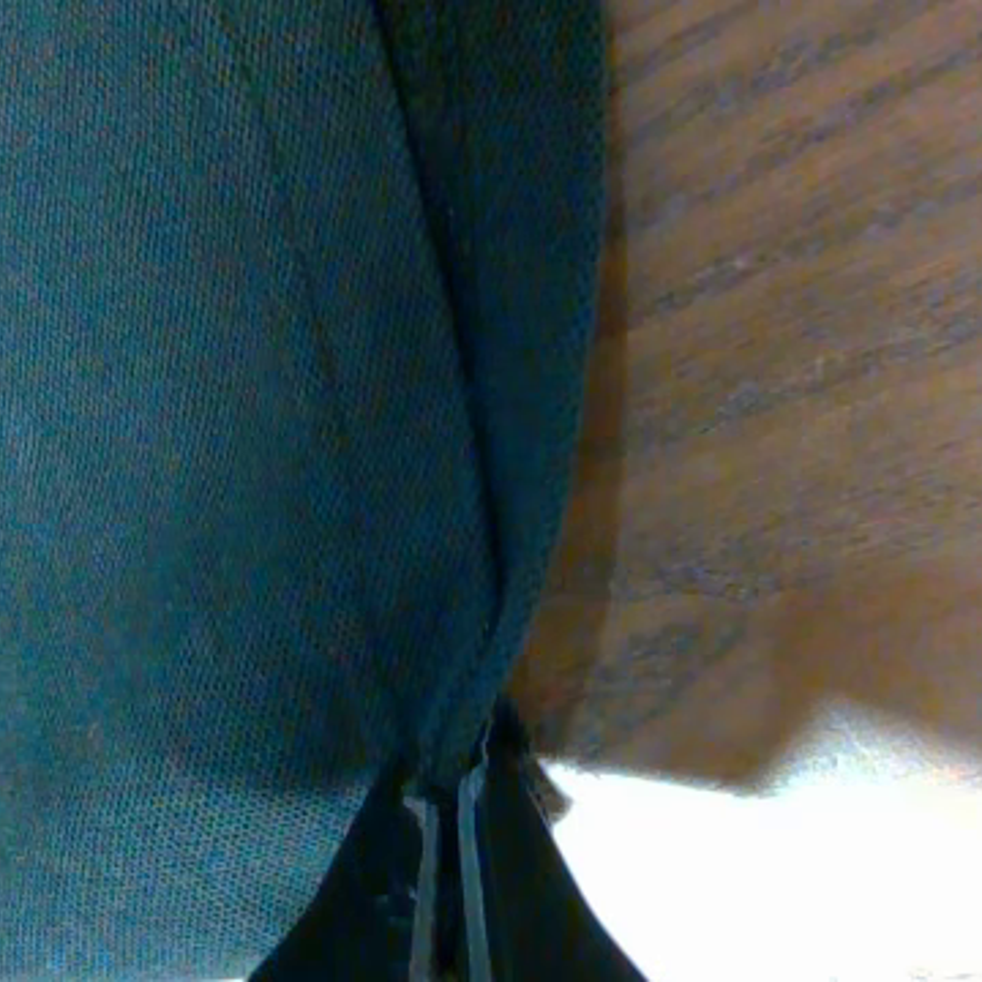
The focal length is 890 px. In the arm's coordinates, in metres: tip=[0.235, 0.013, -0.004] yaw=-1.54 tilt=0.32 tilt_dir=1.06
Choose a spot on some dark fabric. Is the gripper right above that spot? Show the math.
Dark fabric: at (80, 407)
Where the gripper would land: (457, 782)
Offset right in the image ~ -0.044 m
Offset up in the image ~ 0.040 m
Image right, in the arm's axes = (cos(yaw), sin(yaw)) = (cos(-1.54), sin(-1.54)) = (0.031, -1.000)
Image up, in the arm's axes = (-sin(yaw), cos(yaw)) = (1.000, 0.031)
Move = offset right * image right + offset up * image up = -0.044 * (0.031, -1.000) + 0.040 * (1.000, 0.031) = (0.039, 0.045) m
Goal = tip + move = (0.235, 0.013) + (0.039, 0.045) = (0.274, 0.058) m
Distance to move = sqrt(0.039**2 + 0.045**2) = 0.060 m
Lined up (within 0.02 m)? 0.060 >= 0.02, so no
